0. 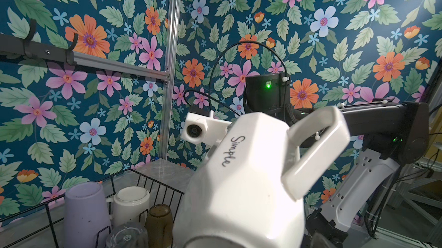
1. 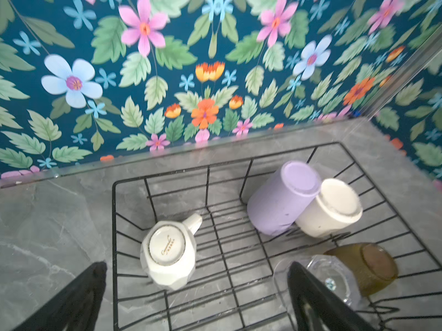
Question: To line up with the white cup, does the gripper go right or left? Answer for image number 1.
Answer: Right.

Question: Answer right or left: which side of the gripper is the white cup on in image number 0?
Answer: Left.

